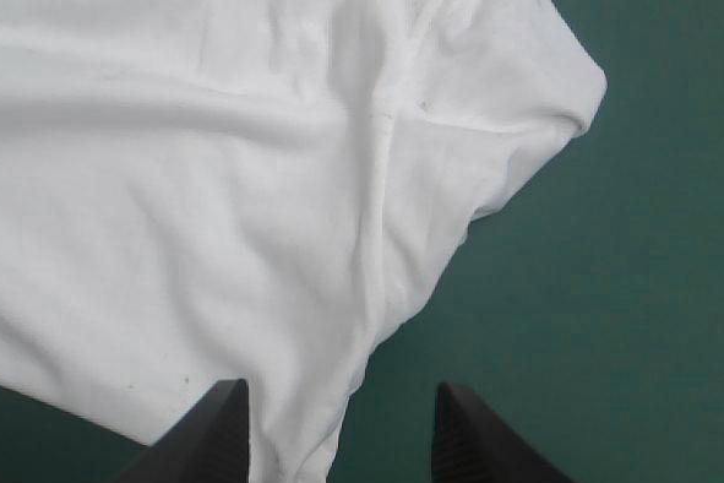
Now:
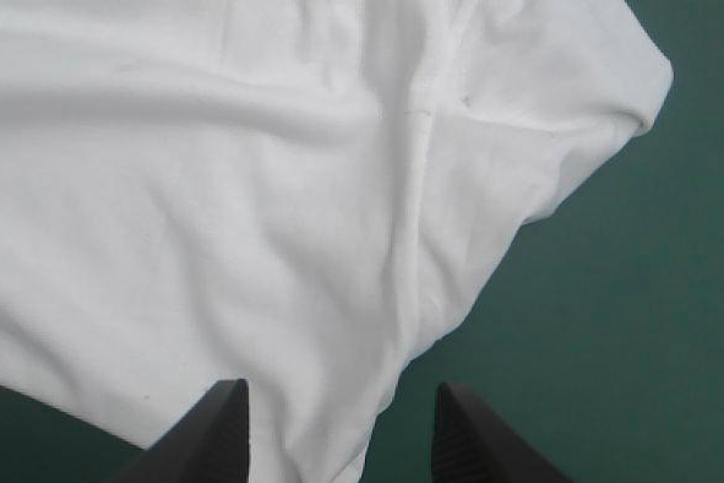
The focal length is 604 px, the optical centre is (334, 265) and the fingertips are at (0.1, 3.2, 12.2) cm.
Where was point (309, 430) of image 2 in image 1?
[285, 412]
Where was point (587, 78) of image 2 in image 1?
[529, 84]
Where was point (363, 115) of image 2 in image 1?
[330, 120]
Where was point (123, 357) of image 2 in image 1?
[107, 349]
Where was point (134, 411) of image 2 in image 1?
[117, 400]
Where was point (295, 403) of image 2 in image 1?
[272, 387]
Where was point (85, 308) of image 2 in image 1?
[70, 304]
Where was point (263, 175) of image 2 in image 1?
[239, 177]
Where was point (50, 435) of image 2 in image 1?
[34, 427]
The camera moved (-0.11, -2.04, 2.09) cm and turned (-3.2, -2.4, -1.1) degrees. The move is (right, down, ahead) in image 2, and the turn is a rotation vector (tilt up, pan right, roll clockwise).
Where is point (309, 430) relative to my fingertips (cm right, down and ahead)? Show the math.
Match in image 1: (285, 412)
Lens distortion: small
With the camera's turn undone = (285, 412) rotated by (3.2, 2.4, 1.1) degrees = (308, 376)
Parallax in y = 376 - 430 = -54 px
Pixels from centre = 376 - 265 = 111 px
Depth = (focal length * move down - pixels from centre * move ahead) / parallax = (604 * (-2.04) - 111 * 2.09) / (-54) = (-1232.16 - 231.99) / (-54) = -1464.15 / (-54) = 27.1 cm
Right of the camera = (x - centre x) * depth / focal length = (309 - 334) * 27.1 / 604 = -1.1 cm
Down from the camera = (y - centre y) * depth / focal length = (430 - 265) * 27.1 / 604 = 7.4 cm
From the fingertips = (right, down, depth) - fingertips = (-1.1, 7.4, 27.1) - (0.1, 3.2, 12.2) = (-1.2, 4.2, 14.9) cm
Between the fingers? no
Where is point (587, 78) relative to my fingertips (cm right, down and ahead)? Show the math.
Match in image 1: (529, 84)
Lens distortion: small
With the camera's turn undone = (529, 84) rotated by (3.2, 2.4, 1.1) degrees = (565, 48)
Parallax in y = 48 - 78 = -30 px
Pixels from centre = 48 - 265 = -217 px
Depth = (focal length * move down - pixels from centre * move ahead) / parallax = (604 * (-2.04) - (-217) * 2.09) / (-30) = (-1232.16 - (-453.53)) / (-30) = -778.63 / (-30) = 26.0 cm
Right of the camera ~ 10.7 cm
Down from the camera ~ -8.0 cm
From the fingertips = (right, down, depth) - fingertips = (10.7, -8.0, 26.0) - (0.1, 3.2, 12.2) = (10.6, -11.2, 13.8) cm
Between the fingers? no
